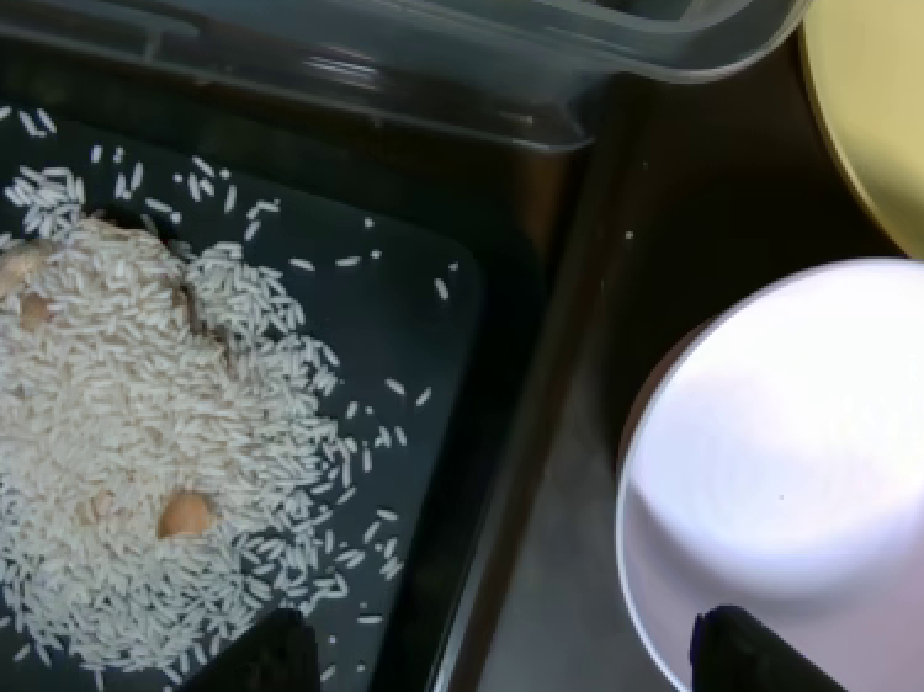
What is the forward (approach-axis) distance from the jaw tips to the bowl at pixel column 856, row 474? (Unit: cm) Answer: That'd be 12.6cm.
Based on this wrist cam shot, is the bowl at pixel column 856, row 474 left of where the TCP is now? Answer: No.
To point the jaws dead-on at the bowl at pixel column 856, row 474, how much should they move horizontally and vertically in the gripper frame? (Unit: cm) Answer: Go 10.5cm to the right and 5.8cm down.
